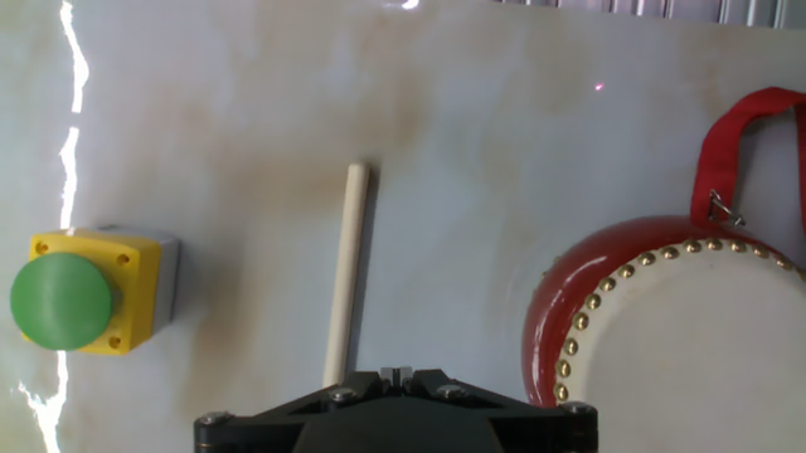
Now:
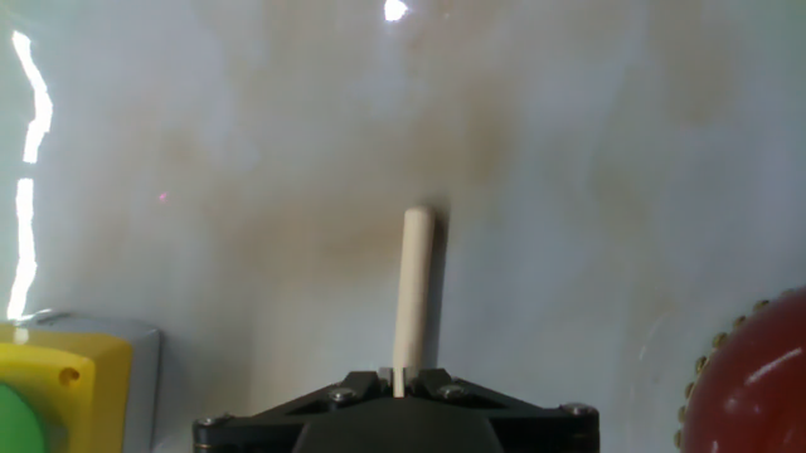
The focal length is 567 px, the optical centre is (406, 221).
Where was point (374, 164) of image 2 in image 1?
[329, 131]
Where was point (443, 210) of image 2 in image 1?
[376, 166]
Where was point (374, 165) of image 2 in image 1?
[329, 132]
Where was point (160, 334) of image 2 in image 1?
[179, 241]
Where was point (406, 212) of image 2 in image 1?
[349, 166]
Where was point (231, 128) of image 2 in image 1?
[230, 102]
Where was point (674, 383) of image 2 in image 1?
[529, 290]
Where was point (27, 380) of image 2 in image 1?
[97, 260]
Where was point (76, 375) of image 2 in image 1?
[127, 259]
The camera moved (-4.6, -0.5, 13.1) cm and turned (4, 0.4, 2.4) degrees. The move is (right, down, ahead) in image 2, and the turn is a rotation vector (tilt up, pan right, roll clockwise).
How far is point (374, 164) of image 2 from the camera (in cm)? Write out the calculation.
Same point in image 1: (329, 131)
Lens distortion: small
Corrected for the turn = (329, 131) rotated by (-4, -0.4, -2.4) degrees = (323, 174)
Parallax in x = 323 - 374 = -51 px
Pixels from centre = 323 - 406 = -83 px
Depth = (focal length · move right - pixels from centre · move ahead) / parallax = (567 · (-4.6) - (-83) · 13.1) / (-51) = (-2608.2 - (-1087.3)) / (-51) = -1520.9 / (-51) = 29.8 cm
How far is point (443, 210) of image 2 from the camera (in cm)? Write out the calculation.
Same point in image 1: (376, 166)
Lens distortion: small
Corrected for the turn = (376, 166) rotated by (-4, -0.4, -2.4) degrees = (371, 207)
Parallax in x = 371 - 443 = -72 px
Pixels from centre = 371 - 406 = -35 px
Depth = (focal length · move right - pixels from centre · move ahead) / parallax = (567 · (-4.6) - (-35) · 13.1) / (-72) = (-2608.2 - (-458.5)) / (-72) = -2149.7 / (-72) = 29.9 cm
